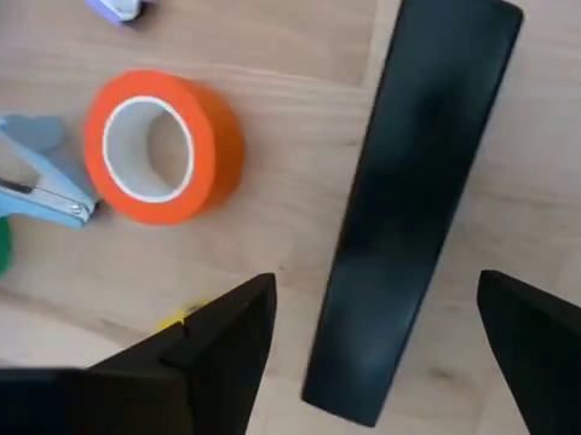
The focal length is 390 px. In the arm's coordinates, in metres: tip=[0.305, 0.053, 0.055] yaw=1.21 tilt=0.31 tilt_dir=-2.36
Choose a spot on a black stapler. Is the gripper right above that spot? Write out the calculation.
Black stapler: pixel (415, 207)
Going straight down, the gripper lands at: (383, 274)
Offset right in the picture: about 0.008 m
Offset up in the picture: about 0.021 m
Picture right, in the arm's axes = (cos(yaw), sin(yaw)) = (cos(1.21), sin(1.21)) = (0.353, 0.936)
Picture up, in the arm's axes = (-sin(yaw), cos(yaw)) = (-0.936, 0.353)
Move = offset right * picture right + offset up * picture up = 0.008 * (0.353, 0.936) + 0.021 * (-0.936, 0.353) = (-0.017, 0.015) m
New position = tip + move = (0.305, 0.053) + (-0.017, 0.015) = (0.288, 0.068) m
Length of the move = sqrt((-0.017)^2 + 0.015^2) = 0.023 m
Lined up (within 0.02 m)? 0.023 >= 0.02, so no
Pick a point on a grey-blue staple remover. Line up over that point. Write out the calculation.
Grey-blue staple remover: pixel (56, 207)
Going straight down, the gripper lands at: (383, 274)
Offset right in the picture: about -0.161 m
Offset up in the picture: about 0.005 m
Picture right, in the arm's axes = (cos(yaw), sin(yaw)) = (cos(1.21), sin(1.21)) = (0.353, 0.936)
Picture up, in the arm's axes = (-sin(yaw), cos(yaw)) = (-0.936, 0.353)
Move = offset right * picture right + offset up * picture up = -0.161 * (0.353, 0.936) + 0.005 * (-0.936, 0.353) = (-0.062, -0.149) m
New position = tip + move = (0.305, 0.053) + (-0.062, -0.149) = (0.243, -0.096) m
Length of the move = sqrt((-0.062)^2 + (-0.149)^2) = 0.161 m
Lined up already (within 0.02 m)? 0.161 >= 0.02, so no
